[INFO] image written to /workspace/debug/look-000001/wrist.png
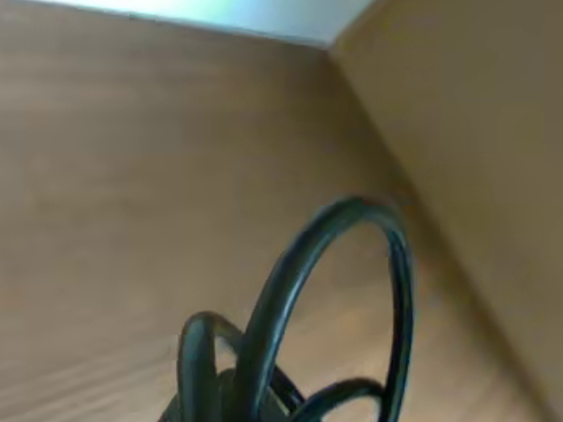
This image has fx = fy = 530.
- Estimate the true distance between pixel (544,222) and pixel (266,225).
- about 18.0 inches
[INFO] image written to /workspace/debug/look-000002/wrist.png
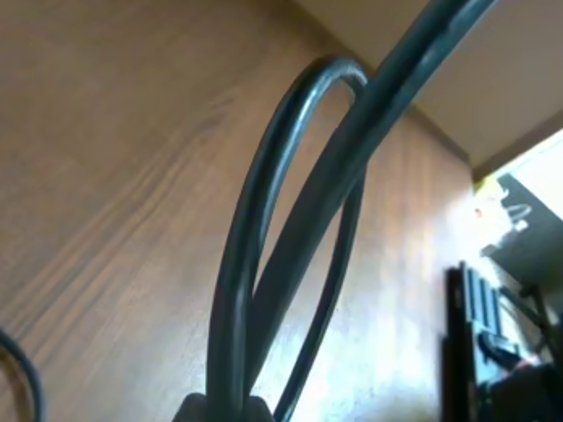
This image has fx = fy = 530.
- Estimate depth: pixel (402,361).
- about 18.7 inches
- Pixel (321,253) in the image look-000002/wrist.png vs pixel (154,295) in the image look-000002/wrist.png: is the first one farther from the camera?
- yes
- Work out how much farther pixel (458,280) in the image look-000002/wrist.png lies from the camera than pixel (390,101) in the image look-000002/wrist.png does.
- about 20.8 inches
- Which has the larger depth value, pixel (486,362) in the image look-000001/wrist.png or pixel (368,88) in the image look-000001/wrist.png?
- pixel (368,88) in the image look-000001/wrist.png
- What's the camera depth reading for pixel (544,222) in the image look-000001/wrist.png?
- about 32.0 inches
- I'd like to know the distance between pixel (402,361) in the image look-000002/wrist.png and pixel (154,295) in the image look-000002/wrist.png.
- about 9.7 inches
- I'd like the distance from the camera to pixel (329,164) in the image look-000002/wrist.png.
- about 3.5 inches
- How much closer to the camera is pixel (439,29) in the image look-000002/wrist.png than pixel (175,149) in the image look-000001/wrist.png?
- 19.3 inches
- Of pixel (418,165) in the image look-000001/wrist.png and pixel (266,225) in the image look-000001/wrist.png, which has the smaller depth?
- pixel (266,225) in the image look-000001/wrist.png
